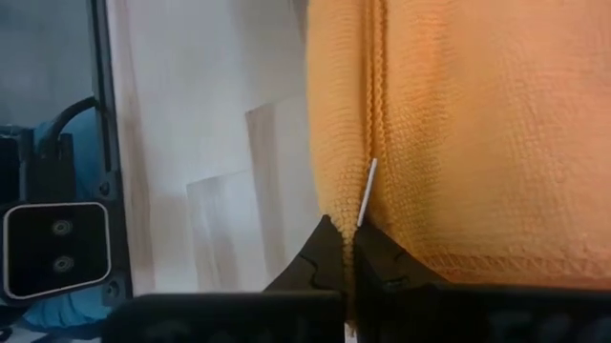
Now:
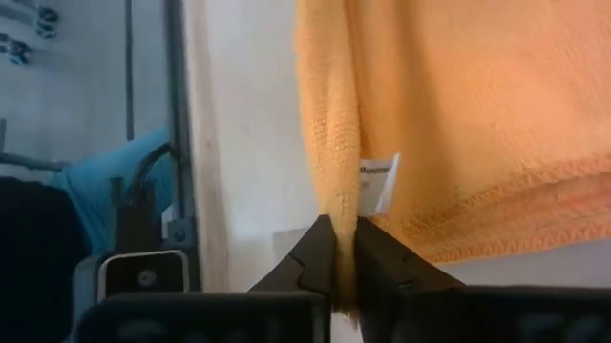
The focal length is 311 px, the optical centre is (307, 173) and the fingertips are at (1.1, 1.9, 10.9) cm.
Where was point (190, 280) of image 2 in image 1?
[110, 231]
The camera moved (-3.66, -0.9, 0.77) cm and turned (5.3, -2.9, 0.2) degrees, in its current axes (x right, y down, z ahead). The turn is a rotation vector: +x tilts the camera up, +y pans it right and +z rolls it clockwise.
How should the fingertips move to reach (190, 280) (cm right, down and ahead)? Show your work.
Match in image 1: (110, 231)
Lens distortion: small
Without the rotation = (110, 231) rotated by (-5.3, 2.9, -0.2) degrees = (128, 260)
Parallax in x = 128 − 190 = -62 px
Pixels from centre = 128 − 307 = -179 px
Depth = (focal length × move right − pixels from centre × move ahead) / parallax = (311 × (-3.66) − (-179) × 0.77) / (-62) = (-1138.26 − (-137.83)) / (-62) = -1000.43 / (-62) = 16.1 cm
Right of the camera = (x − centre x) × depth / focal length = (190 − 307) × 16.1 / 311 = -6.1 cm
Down from the camera = (y − centre y) × depth / focal length = (280 − 173) × 16.1 / 311 = 5.5 cm
From the fingertips = (right, down, depth) − fingertips = (-6.1, 5.5, 16.1) − (1.1, 1.9, 10.9) = (-7.2, 3.6, 5.2) cm
Between the fingers? no
